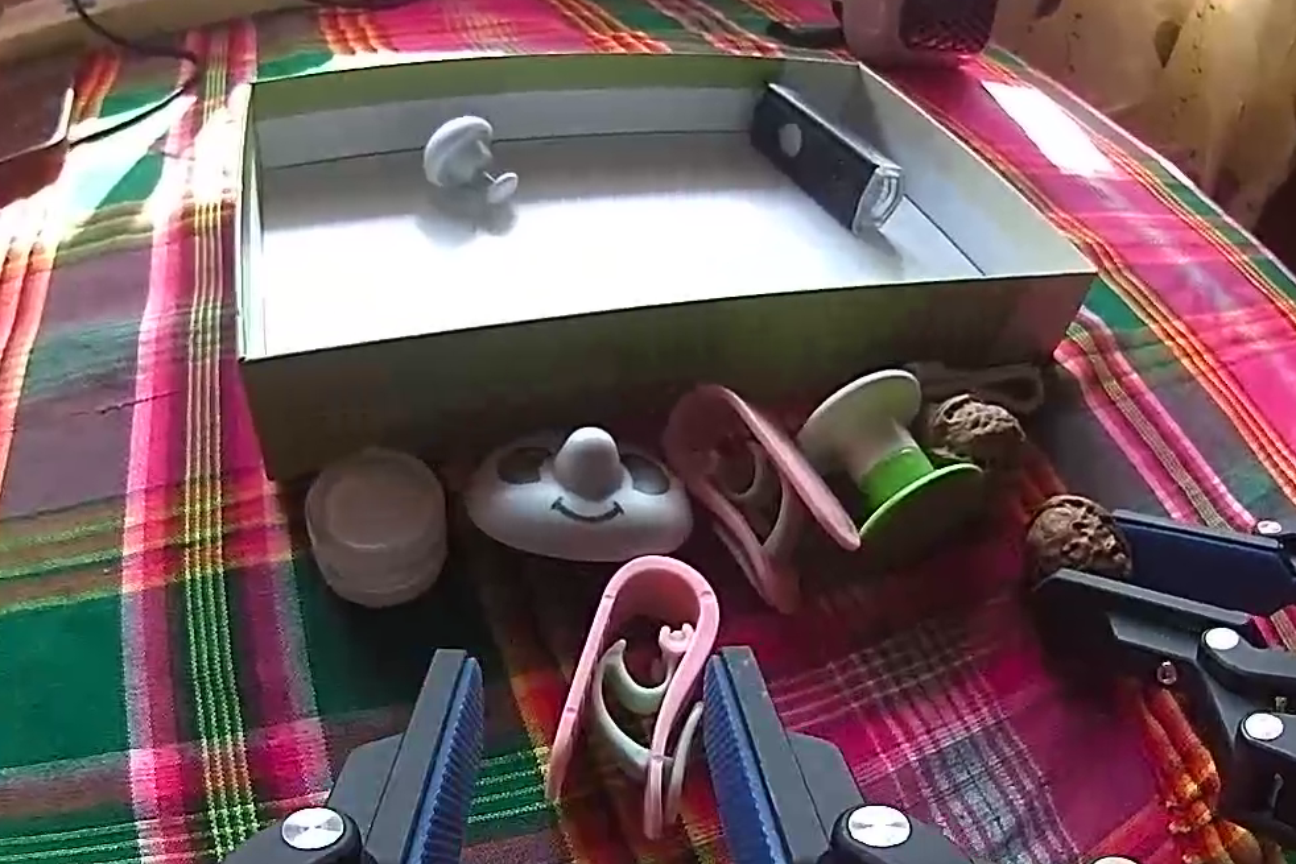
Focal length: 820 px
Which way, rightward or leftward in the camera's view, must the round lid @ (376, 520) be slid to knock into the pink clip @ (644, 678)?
rightward

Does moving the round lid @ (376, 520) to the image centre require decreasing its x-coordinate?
no

